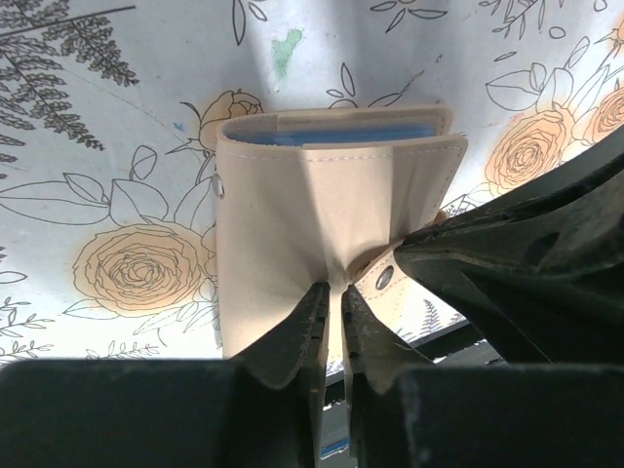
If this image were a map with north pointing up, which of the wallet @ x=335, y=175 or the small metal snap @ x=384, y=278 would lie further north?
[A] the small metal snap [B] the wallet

[B]

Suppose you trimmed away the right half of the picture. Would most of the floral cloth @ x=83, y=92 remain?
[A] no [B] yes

[B]

